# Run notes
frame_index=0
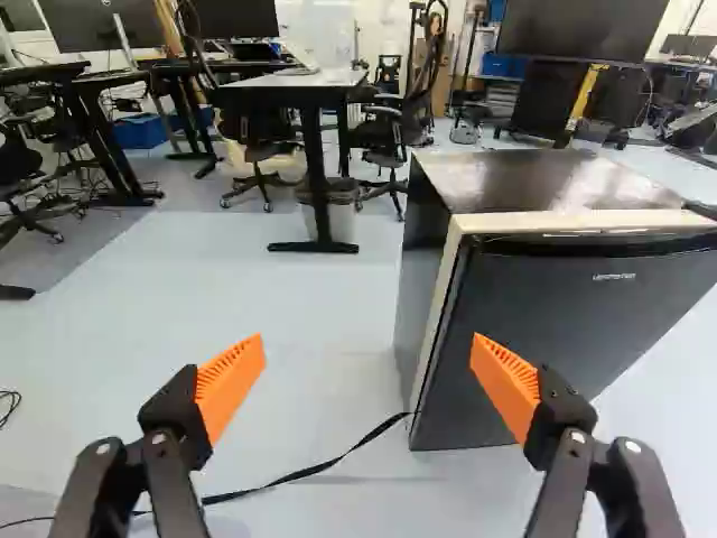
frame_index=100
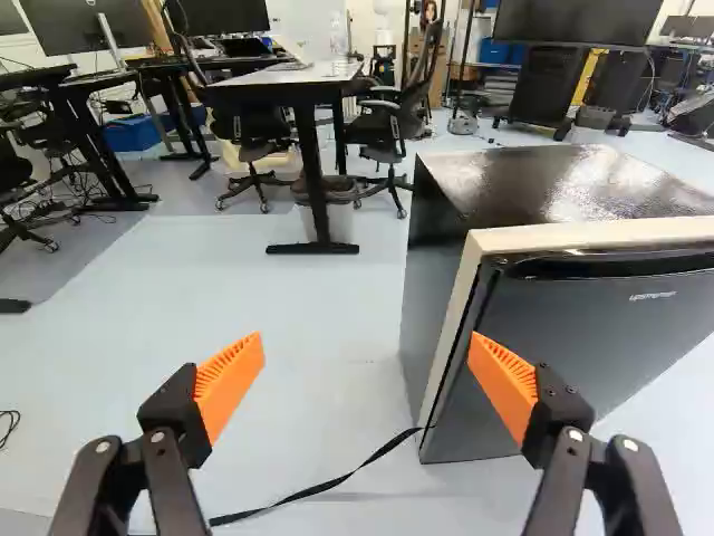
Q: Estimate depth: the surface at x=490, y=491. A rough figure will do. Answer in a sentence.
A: I'd estimate 78 centimeters.
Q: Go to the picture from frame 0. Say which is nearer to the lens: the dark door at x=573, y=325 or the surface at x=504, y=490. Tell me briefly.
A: The dark door at x=573, y=325, by the look of it.
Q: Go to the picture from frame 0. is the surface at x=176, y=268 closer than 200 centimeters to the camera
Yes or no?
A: yes
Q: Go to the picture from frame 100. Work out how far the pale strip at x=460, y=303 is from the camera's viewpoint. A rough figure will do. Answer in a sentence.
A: It's about 41 centimeters away.
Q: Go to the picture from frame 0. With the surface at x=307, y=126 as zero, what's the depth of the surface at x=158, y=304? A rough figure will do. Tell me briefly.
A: 32 centimeters farther.
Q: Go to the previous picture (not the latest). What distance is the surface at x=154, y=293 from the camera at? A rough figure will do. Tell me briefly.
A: Approximately 143 centimeters.
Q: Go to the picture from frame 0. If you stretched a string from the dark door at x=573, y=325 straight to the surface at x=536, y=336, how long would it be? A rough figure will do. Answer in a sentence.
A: It's about 6 centimeters.
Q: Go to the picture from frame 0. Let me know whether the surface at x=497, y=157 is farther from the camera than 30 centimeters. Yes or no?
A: yes
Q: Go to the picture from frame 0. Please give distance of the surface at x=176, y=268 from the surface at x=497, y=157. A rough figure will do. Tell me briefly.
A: Just about 177 centimeters.
